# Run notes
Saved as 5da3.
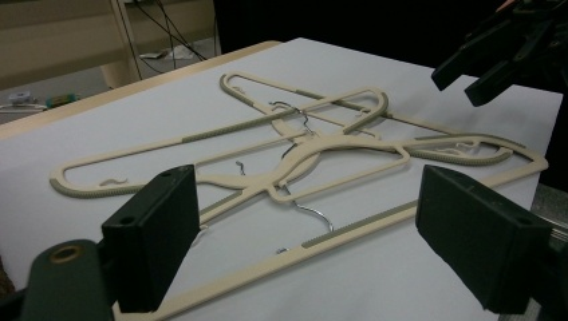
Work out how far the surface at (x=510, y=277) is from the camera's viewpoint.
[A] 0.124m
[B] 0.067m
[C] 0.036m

[B] 0.067m

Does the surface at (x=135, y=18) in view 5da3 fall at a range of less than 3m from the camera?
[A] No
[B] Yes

[B] Yes

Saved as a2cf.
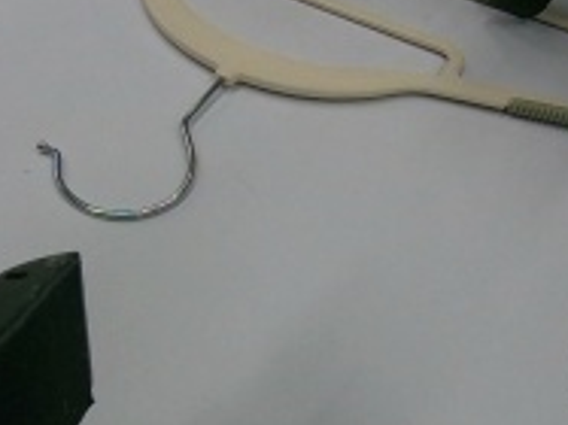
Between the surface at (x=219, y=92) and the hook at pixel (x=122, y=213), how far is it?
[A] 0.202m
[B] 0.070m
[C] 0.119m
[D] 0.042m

[B] 0.070m

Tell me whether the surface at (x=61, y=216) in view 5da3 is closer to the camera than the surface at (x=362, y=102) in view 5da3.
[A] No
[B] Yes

[B] Yes

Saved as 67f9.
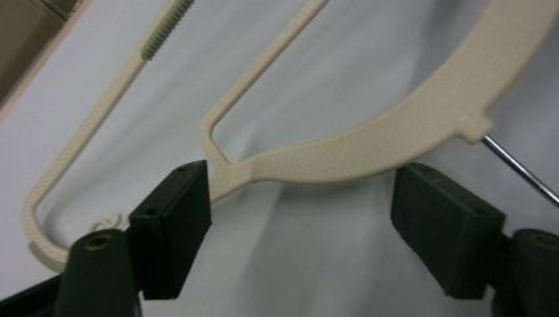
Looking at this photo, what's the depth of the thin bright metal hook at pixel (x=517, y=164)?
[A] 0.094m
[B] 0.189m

[A] 0.094m

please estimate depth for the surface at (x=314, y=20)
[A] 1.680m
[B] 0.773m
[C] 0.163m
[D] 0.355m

[C] 0.163m

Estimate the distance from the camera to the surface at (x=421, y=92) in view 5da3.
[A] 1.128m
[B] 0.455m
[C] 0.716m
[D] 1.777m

[B] 0.455m

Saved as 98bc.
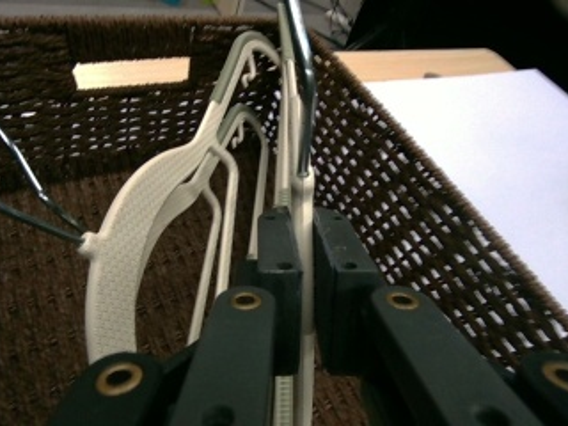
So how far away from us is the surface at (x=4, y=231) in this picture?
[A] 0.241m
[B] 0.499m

[A] 0.241m

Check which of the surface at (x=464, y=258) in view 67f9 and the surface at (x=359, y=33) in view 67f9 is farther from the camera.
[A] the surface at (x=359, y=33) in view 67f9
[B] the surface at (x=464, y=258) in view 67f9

[A] the surface at (x=359, y=33) in view 67f9

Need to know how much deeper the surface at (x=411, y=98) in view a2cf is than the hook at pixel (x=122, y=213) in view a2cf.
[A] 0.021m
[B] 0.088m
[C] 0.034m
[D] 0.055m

[D] 0.055m

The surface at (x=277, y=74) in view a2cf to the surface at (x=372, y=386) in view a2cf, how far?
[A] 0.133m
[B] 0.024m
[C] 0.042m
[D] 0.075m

[A] 0.133m

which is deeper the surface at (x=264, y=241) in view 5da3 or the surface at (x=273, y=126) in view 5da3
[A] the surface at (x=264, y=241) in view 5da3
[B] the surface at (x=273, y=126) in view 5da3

[B] the surface at (x=273, y=126) in view 5da3

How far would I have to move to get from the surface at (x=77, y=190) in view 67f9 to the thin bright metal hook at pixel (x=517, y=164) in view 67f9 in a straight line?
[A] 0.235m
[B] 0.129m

[A] 0.235m

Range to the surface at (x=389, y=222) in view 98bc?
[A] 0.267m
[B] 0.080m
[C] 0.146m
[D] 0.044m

[A] 0.267m

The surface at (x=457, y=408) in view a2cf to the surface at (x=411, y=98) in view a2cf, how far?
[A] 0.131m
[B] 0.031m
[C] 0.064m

[A] 0.131m

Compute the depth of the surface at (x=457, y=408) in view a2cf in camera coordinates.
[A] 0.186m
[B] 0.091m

[A] 0.186m

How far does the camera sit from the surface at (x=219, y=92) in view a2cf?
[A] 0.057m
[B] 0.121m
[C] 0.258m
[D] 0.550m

[C] 0.258m

